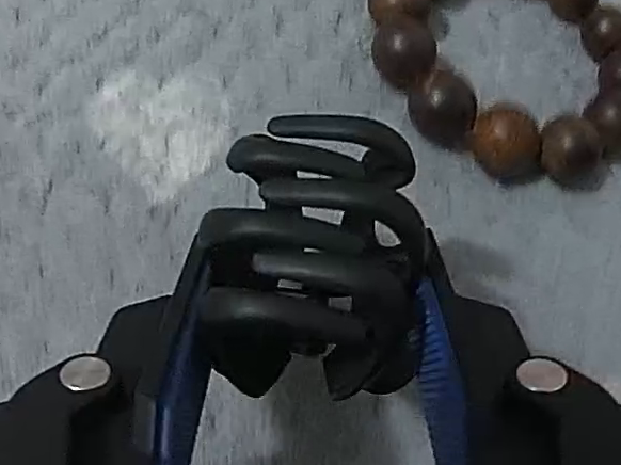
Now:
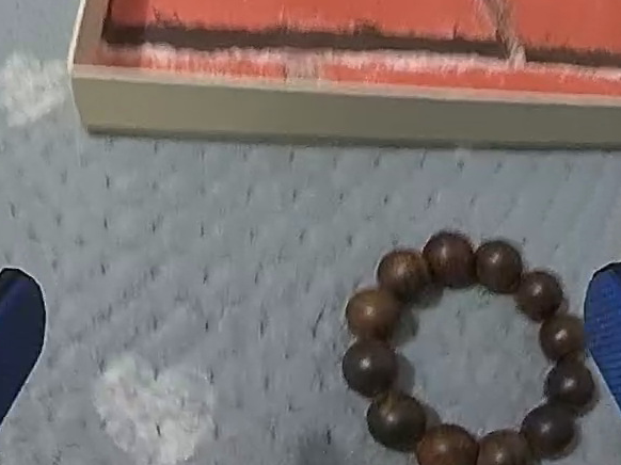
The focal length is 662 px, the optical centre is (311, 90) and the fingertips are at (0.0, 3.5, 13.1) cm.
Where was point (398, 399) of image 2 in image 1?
[441, 76]
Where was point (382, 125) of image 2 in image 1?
out of view
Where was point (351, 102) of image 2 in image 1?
out of view
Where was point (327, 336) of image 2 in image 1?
[350, 36]
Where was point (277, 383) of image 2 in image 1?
[301, 81]
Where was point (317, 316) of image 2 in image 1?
[337, 16]
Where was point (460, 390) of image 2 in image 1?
[506, 86]
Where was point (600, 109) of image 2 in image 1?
out of view
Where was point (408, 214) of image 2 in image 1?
out of view
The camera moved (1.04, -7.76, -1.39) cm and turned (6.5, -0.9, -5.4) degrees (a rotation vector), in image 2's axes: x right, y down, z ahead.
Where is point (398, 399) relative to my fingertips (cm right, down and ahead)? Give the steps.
In image 1: (441, 76)
Lens distortion: too large to triangulate
Estimated depth ≈ 19.1 cm
Right of the camera ≈ 2.7 cm
Down from the camera ≈ 9.8 cm
Offset = (right, down, depth) − fingertips = (2.7, 9.8, 19.1) − (0.0, 3.5, 13.1) = (2.7, 6.3, 6.0) cm
Is that point where the fingertips would close? no
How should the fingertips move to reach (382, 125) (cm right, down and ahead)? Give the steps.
In image 1: out of view, so can't triangulate
Estimated depth ≈ 26.7 cm
Right of the camera = (x − centre x) × depth ÷ focal length = (382 − 311) × 26.7 ÷ 662 = 2.9 cm
Down from the camera = (y − centre y) × depth ÷ focal length = (125 − 90) × 26.7 ÷ 662 = 1.4 cm
Offset = (right, down, depth) − fingertips = (2.9, 1.4, 26.7) − (0.0, 3.5, 13.1) = (2.9, -2.1, 13.6) cm
Is that point where the fingertips would close? no
